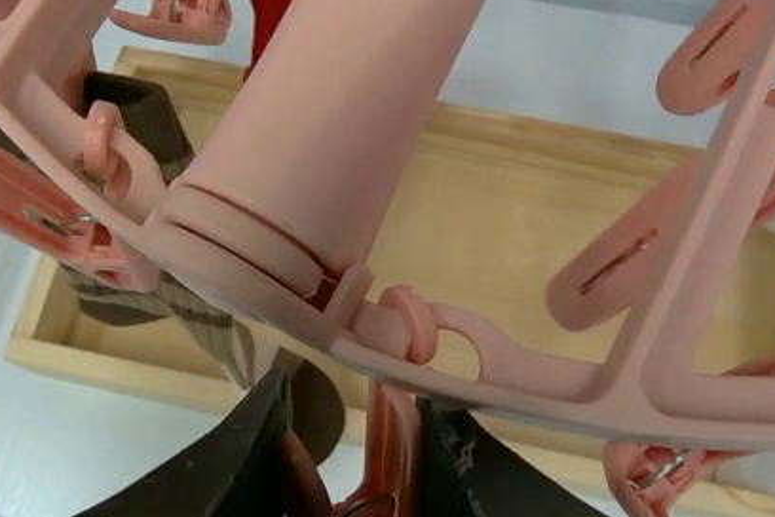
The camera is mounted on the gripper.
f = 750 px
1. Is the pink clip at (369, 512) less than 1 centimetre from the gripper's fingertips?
No.
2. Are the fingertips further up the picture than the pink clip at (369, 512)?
Yes.
